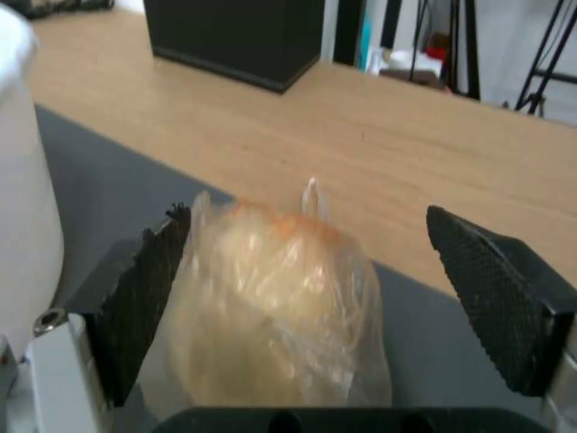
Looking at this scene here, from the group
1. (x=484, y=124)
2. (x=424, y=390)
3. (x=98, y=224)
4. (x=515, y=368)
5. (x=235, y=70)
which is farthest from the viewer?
(x=235, y=70)

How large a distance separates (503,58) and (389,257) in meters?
2.608

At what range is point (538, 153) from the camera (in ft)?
0.819

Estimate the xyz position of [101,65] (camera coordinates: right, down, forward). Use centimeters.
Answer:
(-21.7, -13.1, 33.2)

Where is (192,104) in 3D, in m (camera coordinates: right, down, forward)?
(-0.094, -0.081, 0.279)

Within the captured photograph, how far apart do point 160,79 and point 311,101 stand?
163 millimetres

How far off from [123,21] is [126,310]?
0.478 meters

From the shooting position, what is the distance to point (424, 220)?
7.54 inches

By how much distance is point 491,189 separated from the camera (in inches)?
8.48

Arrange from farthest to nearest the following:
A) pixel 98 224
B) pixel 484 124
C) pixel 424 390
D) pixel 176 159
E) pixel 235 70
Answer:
pixel 235 70, pixel 484 124, pixel 176 159, pixel 98 224, pixel 424 390

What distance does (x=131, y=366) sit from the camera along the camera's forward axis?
8.0cm

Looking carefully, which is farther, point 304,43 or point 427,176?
point 304,43

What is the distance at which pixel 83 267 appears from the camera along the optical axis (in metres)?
0.157

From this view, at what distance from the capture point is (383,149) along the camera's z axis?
0.798 feet

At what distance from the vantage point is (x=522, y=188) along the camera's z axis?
218mm

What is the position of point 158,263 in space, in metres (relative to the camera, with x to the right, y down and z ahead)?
(-0.044, 0.012, 0.098)

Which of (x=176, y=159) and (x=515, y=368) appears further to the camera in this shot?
(x=176, y=159)

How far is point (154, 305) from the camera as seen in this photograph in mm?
94

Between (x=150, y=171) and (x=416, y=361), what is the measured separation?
0.191m

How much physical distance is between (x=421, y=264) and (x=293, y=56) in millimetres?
234

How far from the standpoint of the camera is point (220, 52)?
0.344 metres

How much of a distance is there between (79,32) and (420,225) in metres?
0.477
